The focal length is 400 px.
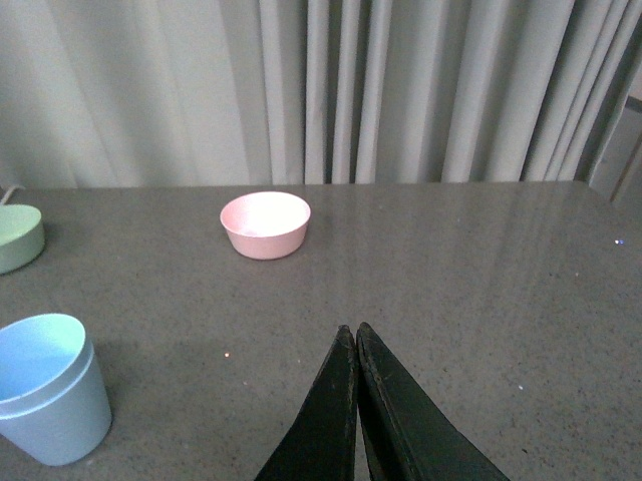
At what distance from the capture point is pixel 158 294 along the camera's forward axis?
0.46 m

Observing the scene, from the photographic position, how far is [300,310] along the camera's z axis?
1.434ft

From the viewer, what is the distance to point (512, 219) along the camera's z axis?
602 mm

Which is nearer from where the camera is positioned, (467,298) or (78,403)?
(78,403)

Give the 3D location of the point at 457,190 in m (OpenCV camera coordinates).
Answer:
(0.234, -0.093, 0.684)

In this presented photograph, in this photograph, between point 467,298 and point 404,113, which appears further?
point 404,113

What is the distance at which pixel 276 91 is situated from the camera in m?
0.60

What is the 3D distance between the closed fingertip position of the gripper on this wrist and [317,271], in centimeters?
39.4

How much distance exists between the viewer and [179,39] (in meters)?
0.57

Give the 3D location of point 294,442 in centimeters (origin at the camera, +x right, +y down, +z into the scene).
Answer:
(-0.4, 3.1, 6.3)

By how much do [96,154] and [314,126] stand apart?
0.37 metres

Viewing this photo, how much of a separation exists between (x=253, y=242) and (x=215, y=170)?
0.26 metres

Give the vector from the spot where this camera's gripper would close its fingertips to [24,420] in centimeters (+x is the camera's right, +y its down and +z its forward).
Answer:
(-19.8, 9.0, 15.3)

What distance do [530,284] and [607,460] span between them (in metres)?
0.21

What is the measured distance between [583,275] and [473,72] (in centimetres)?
33.5

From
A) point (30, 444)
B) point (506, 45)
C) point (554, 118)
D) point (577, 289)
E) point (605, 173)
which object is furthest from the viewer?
point (605, 173)

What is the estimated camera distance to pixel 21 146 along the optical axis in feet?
2.20

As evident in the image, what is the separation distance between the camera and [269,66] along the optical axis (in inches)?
22.88

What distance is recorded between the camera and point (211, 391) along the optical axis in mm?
352

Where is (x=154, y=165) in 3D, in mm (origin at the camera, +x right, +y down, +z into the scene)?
(-292, -140, 699)

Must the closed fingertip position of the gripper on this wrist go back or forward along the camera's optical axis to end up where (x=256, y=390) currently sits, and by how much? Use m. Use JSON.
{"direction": "forward", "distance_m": 0.252}

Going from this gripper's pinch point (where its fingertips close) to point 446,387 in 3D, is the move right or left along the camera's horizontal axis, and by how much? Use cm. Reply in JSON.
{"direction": "right", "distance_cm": 10.4}

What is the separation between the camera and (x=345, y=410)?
0.227ft

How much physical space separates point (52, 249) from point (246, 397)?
377mm

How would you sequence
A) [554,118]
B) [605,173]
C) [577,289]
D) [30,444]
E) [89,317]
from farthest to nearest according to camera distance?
[605,173] → [554,118] → [577,289] → [89,317] → [30,444]

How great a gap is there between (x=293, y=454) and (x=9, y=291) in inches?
21.40

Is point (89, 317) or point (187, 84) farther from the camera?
point (187, 84)
